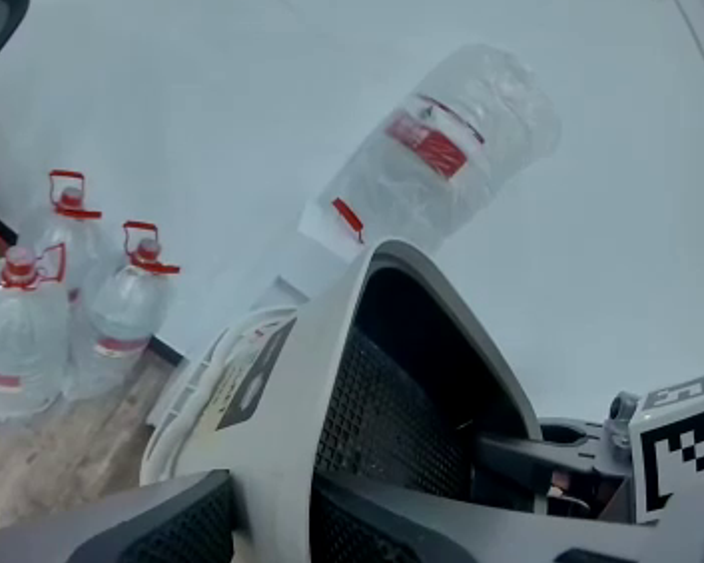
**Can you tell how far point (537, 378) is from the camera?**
112.8 centimetres

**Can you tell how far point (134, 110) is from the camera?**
63.9 centimetres

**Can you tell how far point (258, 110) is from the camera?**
69.0 centimetres

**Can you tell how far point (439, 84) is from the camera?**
53.8 centimetres

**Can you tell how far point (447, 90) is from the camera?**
52.9 centimetres

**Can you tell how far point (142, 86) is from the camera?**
61.7 centimetres

